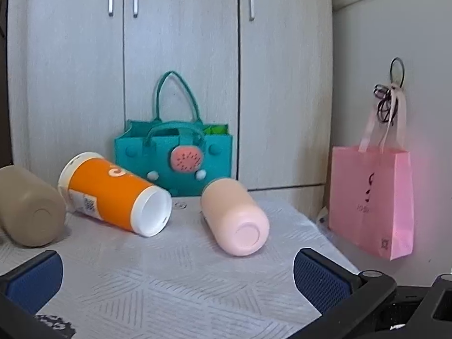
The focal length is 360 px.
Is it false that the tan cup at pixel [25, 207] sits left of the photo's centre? no
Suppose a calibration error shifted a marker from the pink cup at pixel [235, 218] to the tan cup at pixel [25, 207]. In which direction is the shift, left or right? left
